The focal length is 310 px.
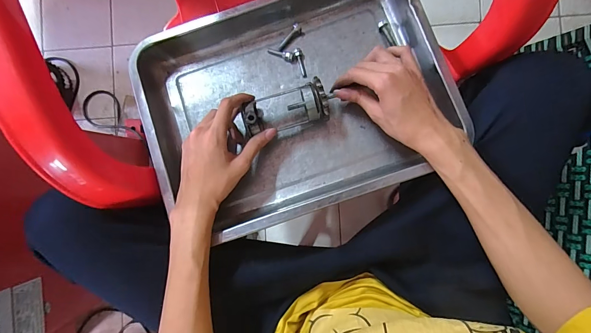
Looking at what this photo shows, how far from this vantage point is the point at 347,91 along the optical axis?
0.398m

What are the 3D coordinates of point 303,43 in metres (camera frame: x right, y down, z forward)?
(0.012, -0.179, 0.457)

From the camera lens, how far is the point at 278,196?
1.409 feet

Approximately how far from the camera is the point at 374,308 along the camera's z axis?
425 millimetres

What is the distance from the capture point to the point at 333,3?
458 millimetres

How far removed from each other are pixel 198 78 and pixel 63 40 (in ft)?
2.319

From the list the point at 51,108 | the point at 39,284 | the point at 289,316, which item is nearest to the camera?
the point at 51,108

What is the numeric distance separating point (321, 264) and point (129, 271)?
10.14 inches

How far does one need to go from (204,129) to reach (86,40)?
2.566 feet

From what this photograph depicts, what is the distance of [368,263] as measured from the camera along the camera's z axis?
44.2cm

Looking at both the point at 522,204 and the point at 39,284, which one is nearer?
the point at 522,204

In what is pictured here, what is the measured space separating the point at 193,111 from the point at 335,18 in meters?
0.247

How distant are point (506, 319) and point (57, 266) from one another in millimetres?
519

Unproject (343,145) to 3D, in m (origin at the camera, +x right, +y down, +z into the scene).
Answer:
(0.066, -0.028, 0.432)

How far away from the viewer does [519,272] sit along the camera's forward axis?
317mm

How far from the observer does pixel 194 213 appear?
1.180 feet

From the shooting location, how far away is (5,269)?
0.462 m

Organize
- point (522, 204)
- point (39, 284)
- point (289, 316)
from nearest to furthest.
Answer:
1. point (522, 204)
2. point (289, 316)
3. point (39, 284)

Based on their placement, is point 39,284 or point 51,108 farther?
point 39,284

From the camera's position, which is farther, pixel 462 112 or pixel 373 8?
pixel 373 8

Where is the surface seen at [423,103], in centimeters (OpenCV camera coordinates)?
(14.5, -7.1, 35.5)

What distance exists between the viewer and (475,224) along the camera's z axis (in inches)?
13.63

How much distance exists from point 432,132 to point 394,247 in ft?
0.569
